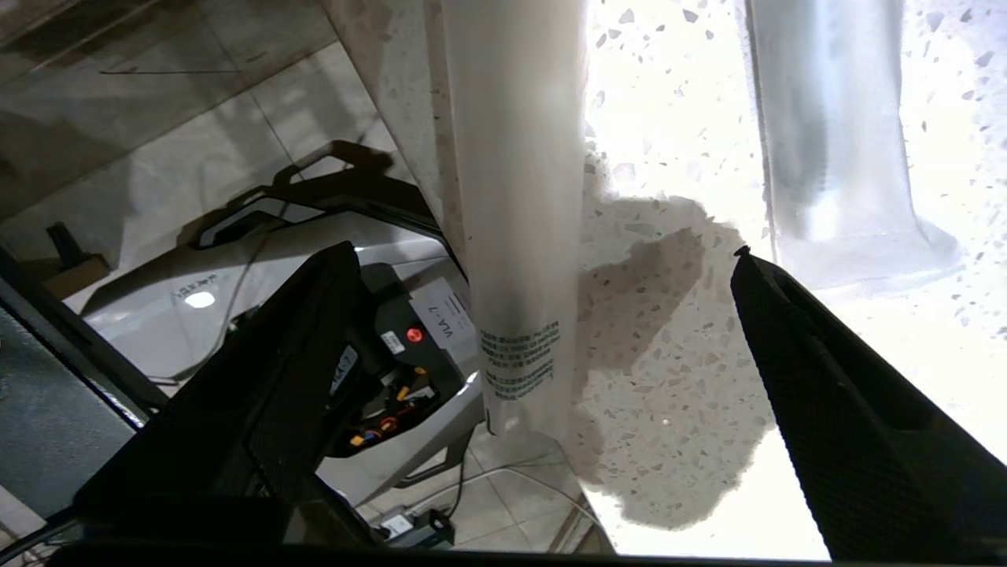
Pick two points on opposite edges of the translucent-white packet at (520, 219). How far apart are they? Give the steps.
True size ≈ 2.9 cm
Edge pixels: (463, 219), (579, 219)
Size in the image = 579 - 463 = 116 px
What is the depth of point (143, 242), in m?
1.018
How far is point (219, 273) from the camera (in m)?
0.792
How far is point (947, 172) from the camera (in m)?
0.134
